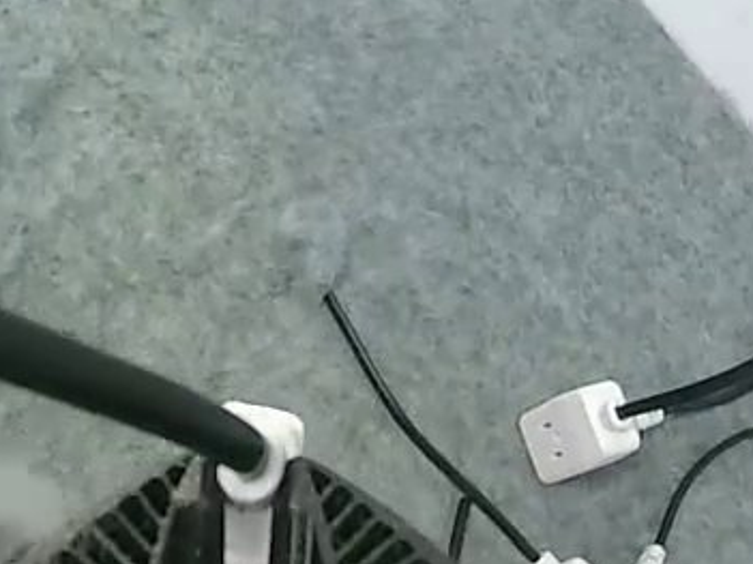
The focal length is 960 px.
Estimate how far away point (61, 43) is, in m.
0.406
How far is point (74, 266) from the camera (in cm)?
37.3
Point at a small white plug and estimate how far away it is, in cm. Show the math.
Position in the image: (576, 432)
Opposite edges: (577, 388), (607, 464)
Size in pixels = √((607 − 577)² + (464 − 388)²) = 82 px
Actual size ≈ 3.0 cm
Depth = focal length × actual size ÷ size in pixels = 960 × 3.0 ÷ 82 = 35.1 cm
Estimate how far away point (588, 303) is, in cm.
43.5
